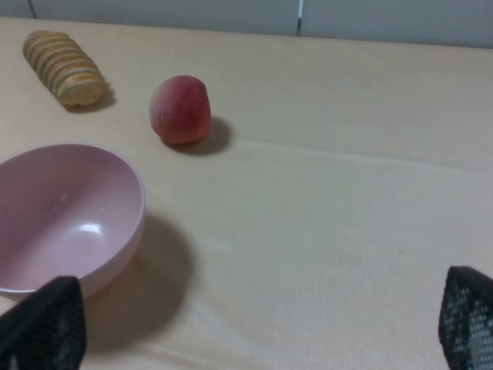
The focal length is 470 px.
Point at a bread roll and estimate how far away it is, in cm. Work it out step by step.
Pixel: (64, 67)
Opposite edges: (45, 85), (83, 50)
Apparent size = sqrt((83 - 45)^2 + (85 - 50)^2) = 52 px
Physical size: about 6.3 cm
Depth = focal length * physical size / apparent size = 470 * 6.3 / 52 = 56.9 cm
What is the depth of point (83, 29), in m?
0.68
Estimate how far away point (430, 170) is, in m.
0.51
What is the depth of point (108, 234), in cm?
43.6
